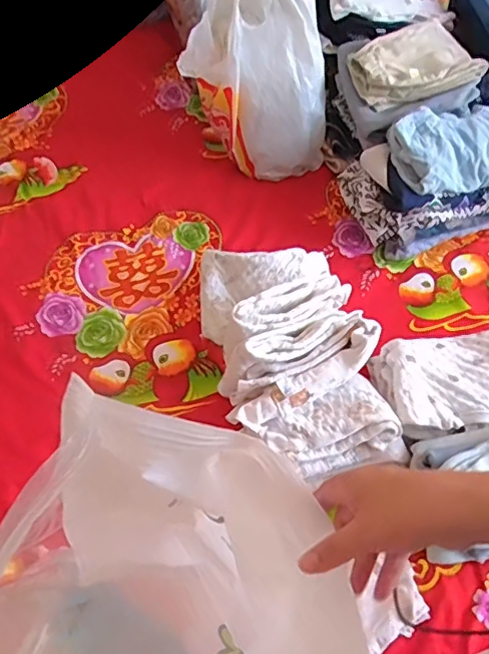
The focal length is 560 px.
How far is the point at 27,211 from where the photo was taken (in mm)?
1210

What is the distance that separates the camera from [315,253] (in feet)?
3.481

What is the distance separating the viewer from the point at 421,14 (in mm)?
1185

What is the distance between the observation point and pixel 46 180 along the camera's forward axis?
126.0 cm

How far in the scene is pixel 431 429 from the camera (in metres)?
0.863

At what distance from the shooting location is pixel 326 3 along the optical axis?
1118mm

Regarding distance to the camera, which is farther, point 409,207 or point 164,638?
point 409,207

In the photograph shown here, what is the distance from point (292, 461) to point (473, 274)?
1.791 feet

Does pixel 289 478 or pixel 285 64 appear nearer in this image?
pixel 289 478

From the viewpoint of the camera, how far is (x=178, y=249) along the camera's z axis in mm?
1130

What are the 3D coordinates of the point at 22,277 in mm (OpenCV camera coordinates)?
(-433, -96, 1114)

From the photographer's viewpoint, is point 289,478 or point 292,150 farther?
point 292,150

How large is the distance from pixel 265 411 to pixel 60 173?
2.543ft

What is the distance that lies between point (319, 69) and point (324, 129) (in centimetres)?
11.1

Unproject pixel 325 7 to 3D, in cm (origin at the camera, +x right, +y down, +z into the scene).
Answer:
(16.2, -63.7, 112.4)

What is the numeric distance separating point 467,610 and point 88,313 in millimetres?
811

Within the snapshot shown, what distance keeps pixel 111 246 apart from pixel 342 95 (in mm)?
577

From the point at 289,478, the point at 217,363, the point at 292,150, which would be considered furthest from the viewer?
the point at 292,150

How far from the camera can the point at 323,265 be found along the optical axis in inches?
41.17

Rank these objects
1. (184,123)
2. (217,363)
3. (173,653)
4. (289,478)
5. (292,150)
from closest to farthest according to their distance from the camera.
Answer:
(289,478)
(173,653)
(217,363)
(292,150)
(184,123)

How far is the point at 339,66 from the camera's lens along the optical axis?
1.172m

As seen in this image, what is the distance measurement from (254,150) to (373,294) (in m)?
0.391

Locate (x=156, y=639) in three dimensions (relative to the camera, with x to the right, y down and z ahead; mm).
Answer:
(-112, 399, 705)
